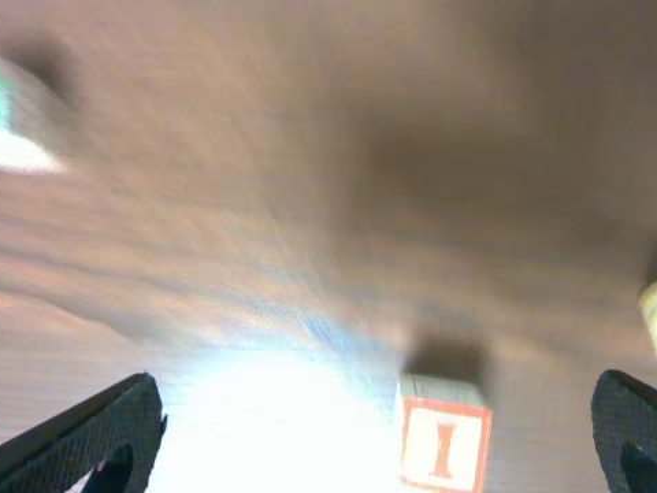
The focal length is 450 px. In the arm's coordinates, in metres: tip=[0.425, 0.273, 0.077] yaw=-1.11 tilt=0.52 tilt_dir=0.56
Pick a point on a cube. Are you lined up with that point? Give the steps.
Cube: pixel (445, 416)
Where the gripper would land: (382, 348)
Offset right in the picture ≈ 0.022 m
Offset up in the picture ≈ -0.018 m
Picture right, in the arm's axes = (cos(yaw), sin(yaw)) = (cos(-1.11), sin(-1.11)) = (0.445, -0.896)
Picture up, in the arm's axes = (-sin(yaw), cos(yaw)) = (0.896, 0.445)
Move = offset right × picture right + offset up × picture up = 0.022 × (0.445, -0.896) + (-0.018) × (0.896, 0.445) = (-0.006, -0.028) m
New position = tip + move = (0.425, 0.273) + (-0.006, -0.028) = (0.419, 0.245) m
Distance to move = √((-0.006)² + (-0.028)²) = 0.029 m
Lined up (within 0.02 m)? 0.029 ≥ 0.02, so no
